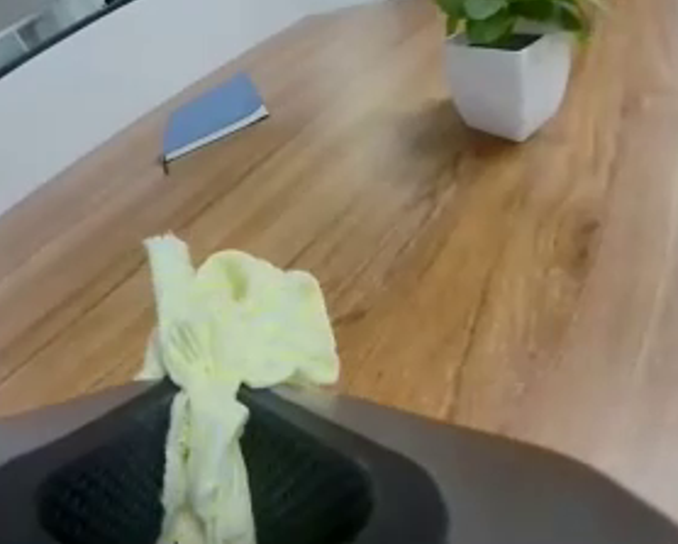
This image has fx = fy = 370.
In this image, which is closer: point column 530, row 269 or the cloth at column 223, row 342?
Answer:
The cloth at column 223, row 342.
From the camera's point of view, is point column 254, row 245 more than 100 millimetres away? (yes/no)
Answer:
Yes.
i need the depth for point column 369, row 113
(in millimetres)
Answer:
345 millimetres.
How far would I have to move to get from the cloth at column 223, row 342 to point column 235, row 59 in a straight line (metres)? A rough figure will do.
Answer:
0.82 metres.
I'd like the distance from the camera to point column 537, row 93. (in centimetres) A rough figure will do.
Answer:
22 centimetres.
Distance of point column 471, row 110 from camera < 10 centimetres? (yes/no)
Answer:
No.
